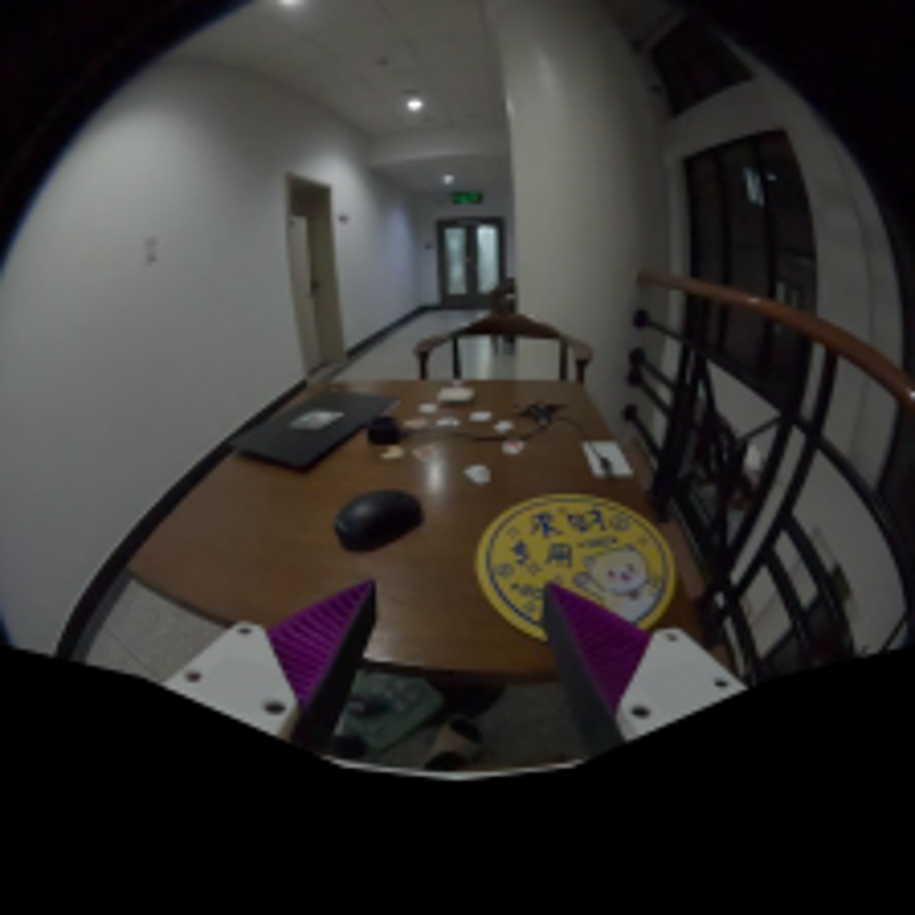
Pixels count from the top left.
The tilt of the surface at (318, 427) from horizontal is 1 deg.
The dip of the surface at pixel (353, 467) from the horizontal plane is 0 deg.
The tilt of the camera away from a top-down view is 60 deg.
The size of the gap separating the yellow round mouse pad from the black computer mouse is 3.0 inches.
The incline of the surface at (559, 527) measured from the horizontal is 1 deg.
